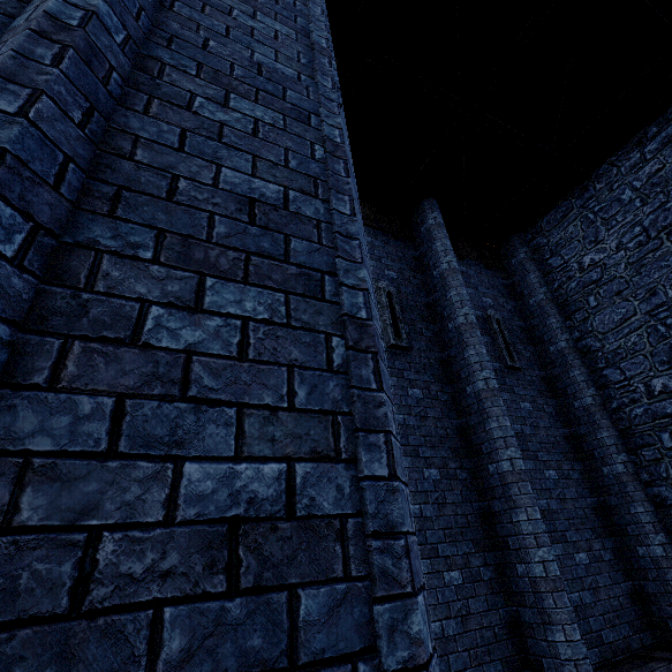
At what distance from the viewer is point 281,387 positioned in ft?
4.77

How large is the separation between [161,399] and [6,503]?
440 mm

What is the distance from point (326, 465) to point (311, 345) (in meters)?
0.51

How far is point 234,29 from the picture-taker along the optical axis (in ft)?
9.13

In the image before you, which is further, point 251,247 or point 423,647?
point 251,247

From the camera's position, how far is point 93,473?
1058 mm

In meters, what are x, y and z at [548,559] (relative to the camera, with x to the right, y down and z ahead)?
(3.20, 3.37, 5.59)

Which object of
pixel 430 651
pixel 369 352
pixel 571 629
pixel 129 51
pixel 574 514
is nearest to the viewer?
pixel 430 651

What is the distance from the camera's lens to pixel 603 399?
8.53 meters

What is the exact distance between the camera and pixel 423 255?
9.37 metres

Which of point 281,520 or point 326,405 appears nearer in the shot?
point 281,520

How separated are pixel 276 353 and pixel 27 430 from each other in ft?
2.64

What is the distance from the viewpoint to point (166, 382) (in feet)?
4.17

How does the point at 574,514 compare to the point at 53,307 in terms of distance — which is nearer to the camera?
the point at 53,307

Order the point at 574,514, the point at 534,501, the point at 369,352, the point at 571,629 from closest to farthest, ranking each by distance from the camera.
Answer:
the point at 369,352 < the point at 571,629 < the point at 534,501 < the point at 574,514

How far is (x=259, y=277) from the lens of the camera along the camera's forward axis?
1681 millimetres

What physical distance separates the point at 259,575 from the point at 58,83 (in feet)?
6.55

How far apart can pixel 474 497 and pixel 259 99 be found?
6.76 metres

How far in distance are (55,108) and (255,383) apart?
134cm

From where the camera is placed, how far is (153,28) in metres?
2.29

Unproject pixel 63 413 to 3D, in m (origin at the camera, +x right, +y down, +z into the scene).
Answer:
(-0.80, 0.23, 1.10)

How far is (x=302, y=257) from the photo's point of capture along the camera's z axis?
1.87 meters

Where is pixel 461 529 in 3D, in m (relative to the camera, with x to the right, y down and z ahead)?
(2.08, 3.21, 6.14)
